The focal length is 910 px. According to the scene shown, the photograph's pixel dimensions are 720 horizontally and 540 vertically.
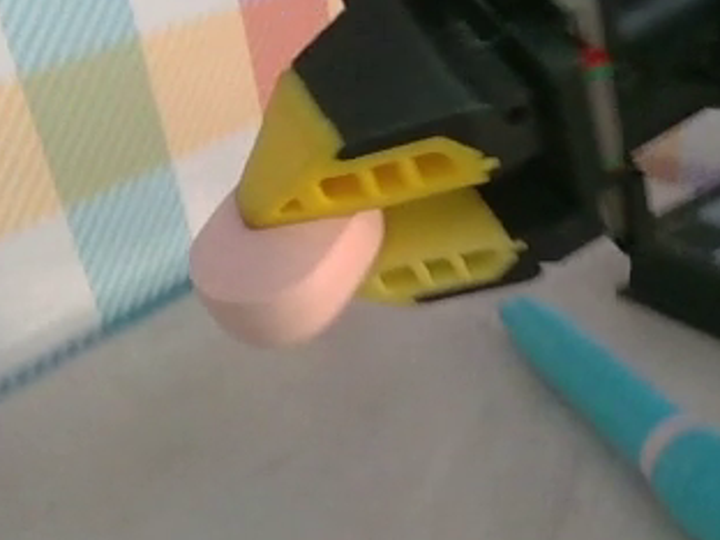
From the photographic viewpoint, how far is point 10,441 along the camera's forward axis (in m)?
0.527

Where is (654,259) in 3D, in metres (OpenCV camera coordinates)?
(0.181, -0.006, 0.542)

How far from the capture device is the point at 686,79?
0.769 ft

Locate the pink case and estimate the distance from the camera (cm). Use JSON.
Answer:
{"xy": [278, 275], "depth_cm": 23.3}

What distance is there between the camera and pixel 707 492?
368 mm

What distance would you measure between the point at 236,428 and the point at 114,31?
27.3 cm

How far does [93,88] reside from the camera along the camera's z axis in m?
0.602

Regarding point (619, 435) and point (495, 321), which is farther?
point (495, 321)

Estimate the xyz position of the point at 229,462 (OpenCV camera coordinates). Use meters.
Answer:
(-0.067, 0.102, 0.482)

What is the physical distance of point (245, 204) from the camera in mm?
245

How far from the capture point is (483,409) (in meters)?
0.492

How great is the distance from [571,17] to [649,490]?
0.934 feet

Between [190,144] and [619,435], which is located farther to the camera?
[190,144]

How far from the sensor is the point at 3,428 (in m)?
0.539

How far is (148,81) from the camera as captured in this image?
63.1 centimetres

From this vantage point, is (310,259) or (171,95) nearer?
(310,259)

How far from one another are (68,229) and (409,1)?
421 millimetres

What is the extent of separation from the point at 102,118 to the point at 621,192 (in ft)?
1.450
